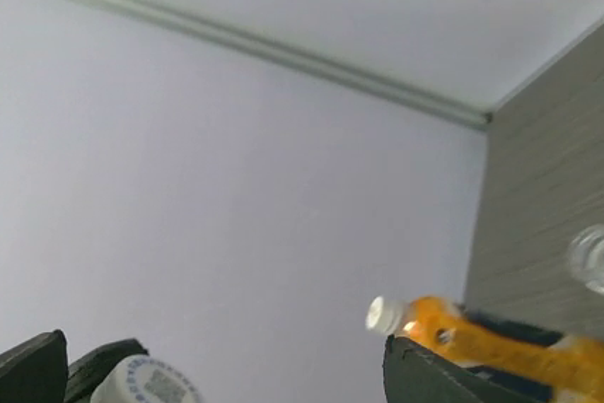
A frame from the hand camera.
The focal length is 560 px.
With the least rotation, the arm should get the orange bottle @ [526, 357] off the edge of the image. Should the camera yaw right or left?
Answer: left
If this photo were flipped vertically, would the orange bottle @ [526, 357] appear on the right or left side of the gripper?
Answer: right
